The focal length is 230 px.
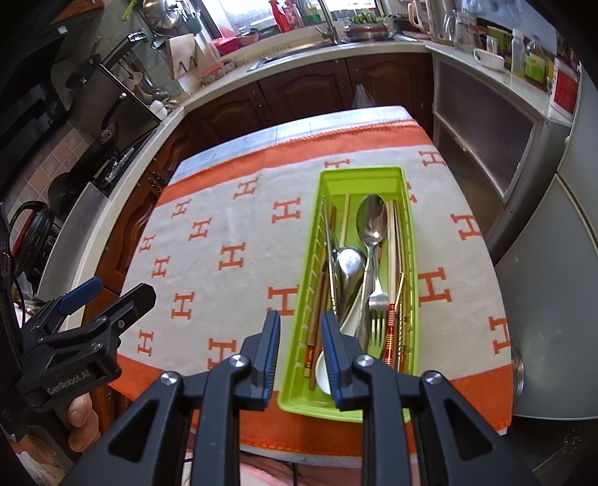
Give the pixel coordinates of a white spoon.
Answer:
(323,368)

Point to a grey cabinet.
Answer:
[482,123]

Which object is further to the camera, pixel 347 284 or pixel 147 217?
pixel 147 217

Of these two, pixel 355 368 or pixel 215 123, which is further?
pixel 215 123

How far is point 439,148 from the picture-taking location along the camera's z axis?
0.842m

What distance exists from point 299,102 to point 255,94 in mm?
192

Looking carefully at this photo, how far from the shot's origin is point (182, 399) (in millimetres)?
63

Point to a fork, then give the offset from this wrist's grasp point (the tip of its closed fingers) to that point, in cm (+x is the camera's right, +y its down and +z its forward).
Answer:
(378, 310), offset (7.8, 1.7, 8.9)

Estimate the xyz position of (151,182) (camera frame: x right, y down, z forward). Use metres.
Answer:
(-0.497, -0.250, 0.621)

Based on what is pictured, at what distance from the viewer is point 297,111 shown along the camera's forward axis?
0.847 m

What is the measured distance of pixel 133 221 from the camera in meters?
0.549

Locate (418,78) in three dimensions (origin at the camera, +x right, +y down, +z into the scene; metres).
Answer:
(0.508, -0.764, 0.651)

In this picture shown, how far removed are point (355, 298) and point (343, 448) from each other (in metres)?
0.167

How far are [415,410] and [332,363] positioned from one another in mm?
39

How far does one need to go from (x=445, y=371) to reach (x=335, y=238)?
209mm

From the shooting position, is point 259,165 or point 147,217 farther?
point 147,217

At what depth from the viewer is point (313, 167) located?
0.389 metres

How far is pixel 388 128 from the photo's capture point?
1.301ft

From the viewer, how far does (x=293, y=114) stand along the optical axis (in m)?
0.857

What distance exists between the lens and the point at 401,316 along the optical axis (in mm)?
214

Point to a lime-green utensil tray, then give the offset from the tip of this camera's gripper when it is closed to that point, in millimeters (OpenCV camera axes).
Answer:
(310, 262), offset (11, -31, 125)
